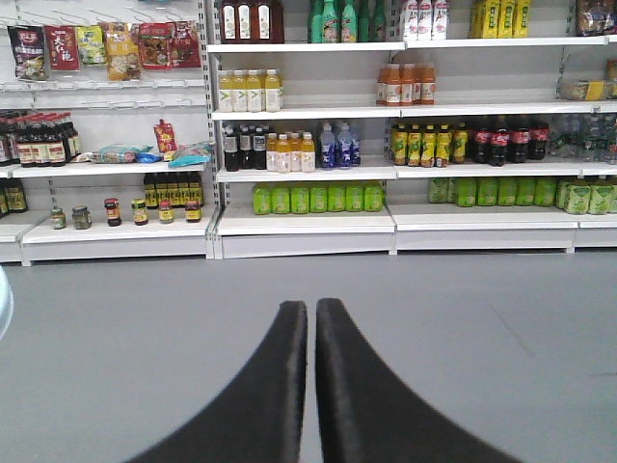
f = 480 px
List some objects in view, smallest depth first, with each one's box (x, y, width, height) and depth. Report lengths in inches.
- hanging snack bag: [8, 26, 39, 55], 91.2 in
- green beverage can: [477, 177, 21, 29], 91.4 in
- green beverage can: [497, 177, 21, 29], 91.6 in
- red snack bag: [44, 25, 36, 45], 92.1 in
- green beverage can: [516, 177, 20, 29], 92.1 in
- green beverage can: [534, 177, 23, 29], 92.2 in
- small glass jar: [72, 205, 20, 25], 92.3 in
- hanging snack bag: [101, 22, 40, 59], 92.3 in
- green beverage can: [456, 177, 21, 30], 92.4 in
- hanging snack bag: [75, 25, 32, 41], 92.4 in
- hanging snack bag: [139, 23, 35, 47], 92.6 in
- small glass jar: [104, 198, 17, 29], 92.9 in
- hanging snack bag: [172, 21, 29, 47], 93.4 in
- small glass jar: [50, 208, 17, 22], 93.8 in
- small glass jar: [131, 199, 17, 27], 94.1 in
- small glass jar: [159, 200, 15, 24], 94.5 in
- small glass jar: [185, 201, 16, 22], 94.5 in
- green beverage can: [253, 183, 19, 32], 96.3 in
- green beverage can: [428, 177, 20, 27], 97.6 in
- red snack bag: [154, 120, 23, 34], 98.5 in

